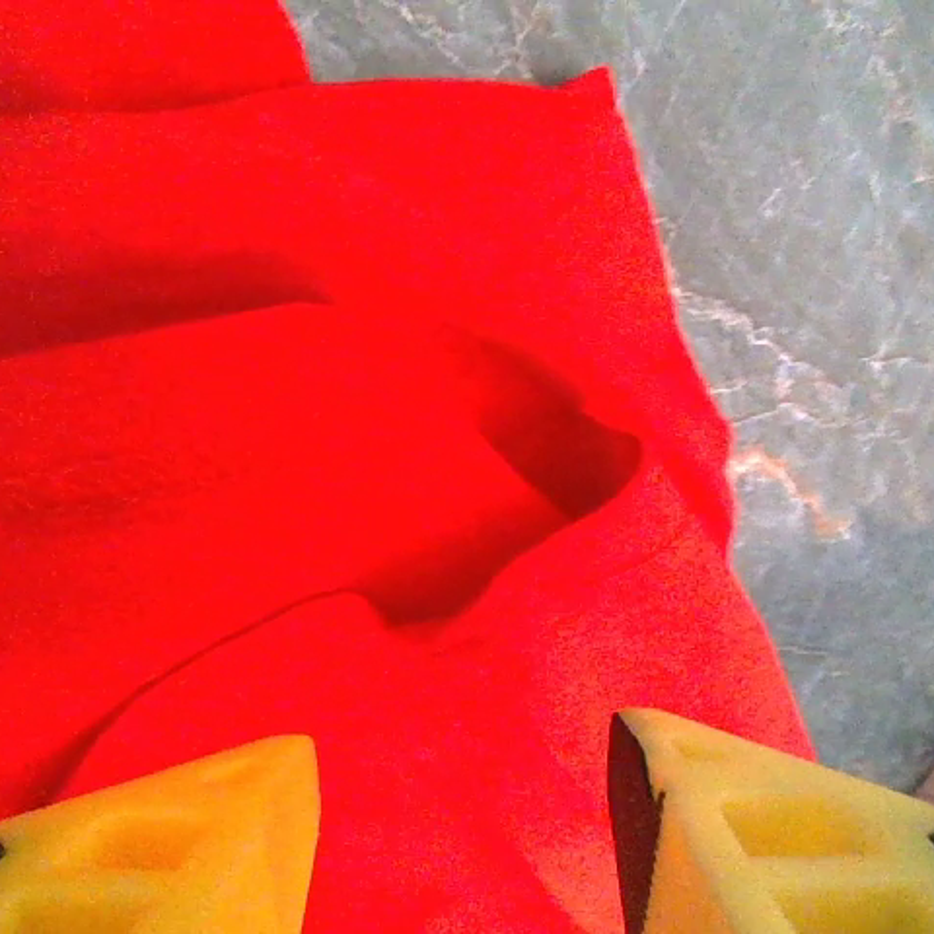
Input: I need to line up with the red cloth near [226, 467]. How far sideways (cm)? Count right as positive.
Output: -3.8
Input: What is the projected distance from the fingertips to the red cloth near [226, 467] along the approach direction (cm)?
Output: 4.0
